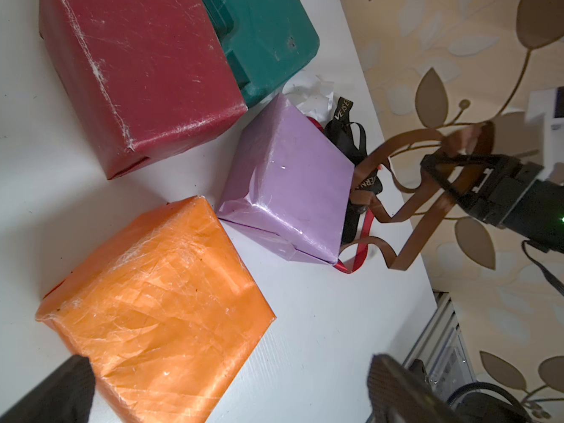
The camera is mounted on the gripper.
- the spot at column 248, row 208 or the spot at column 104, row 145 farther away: the spot at column 248, row 208
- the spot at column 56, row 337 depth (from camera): 7.8 in
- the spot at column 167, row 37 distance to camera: 8.9 in
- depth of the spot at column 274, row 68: 13.9 in
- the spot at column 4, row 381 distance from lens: 6.8 in
